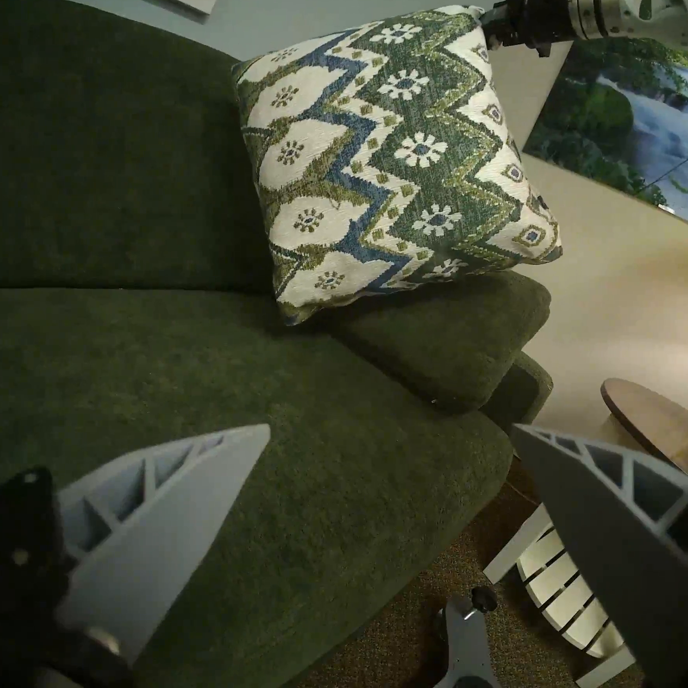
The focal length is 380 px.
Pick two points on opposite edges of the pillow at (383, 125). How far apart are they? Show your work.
Real size ~ 36.4 cm
Endpoints: (359, 27), (422, 284)
Size in pixels = sqrt((422 - 359)**2 + (284 - 27)**2) = 265 px
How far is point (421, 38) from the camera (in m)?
0.452
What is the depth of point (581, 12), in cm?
38.4
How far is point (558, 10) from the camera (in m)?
0.401
